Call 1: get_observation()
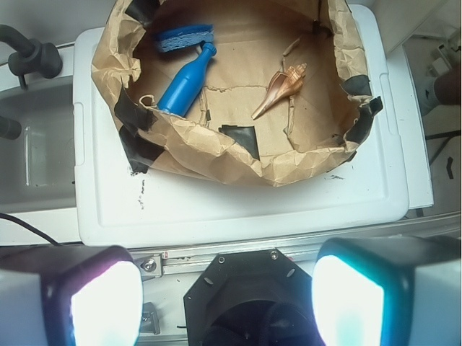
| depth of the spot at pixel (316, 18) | 24.8 centimetres |
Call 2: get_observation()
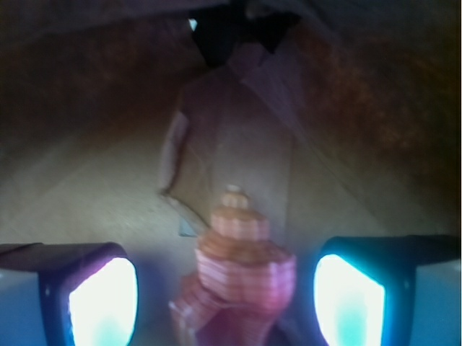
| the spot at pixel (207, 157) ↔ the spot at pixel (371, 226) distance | 6.6 centimetres |
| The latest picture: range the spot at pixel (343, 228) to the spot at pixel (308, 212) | 1.4 centimetres |
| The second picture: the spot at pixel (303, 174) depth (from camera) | 8.8 centimetres |
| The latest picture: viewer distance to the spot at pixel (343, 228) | 8.6 centimetres |
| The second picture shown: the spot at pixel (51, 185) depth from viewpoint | 8.6 centimetres |
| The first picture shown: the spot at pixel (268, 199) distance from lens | 28.8 centimetres |
